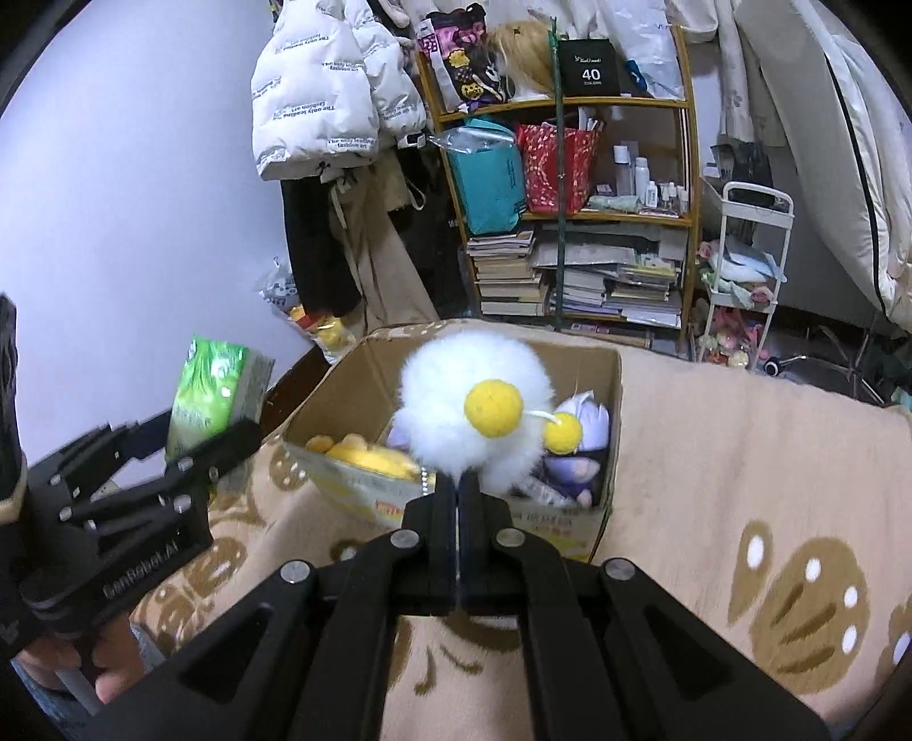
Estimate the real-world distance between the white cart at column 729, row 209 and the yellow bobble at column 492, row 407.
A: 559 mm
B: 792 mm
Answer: B
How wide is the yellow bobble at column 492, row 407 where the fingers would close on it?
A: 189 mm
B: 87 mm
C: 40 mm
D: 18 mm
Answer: D
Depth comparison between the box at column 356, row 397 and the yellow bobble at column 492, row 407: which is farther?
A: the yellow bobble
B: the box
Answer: B
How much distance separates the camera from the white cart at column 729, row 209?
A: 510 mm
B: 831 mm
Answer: A
